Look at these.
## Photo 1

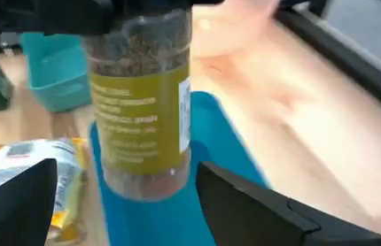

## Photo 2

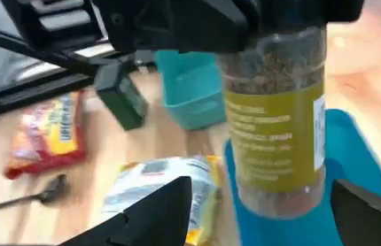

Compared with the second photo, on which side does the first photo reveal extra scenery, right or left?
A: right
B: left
A
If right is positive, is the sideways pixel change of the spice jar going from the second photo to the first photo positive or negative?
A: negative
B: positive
A
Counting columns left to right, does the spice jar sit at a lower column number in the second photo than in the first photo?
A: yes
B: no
B
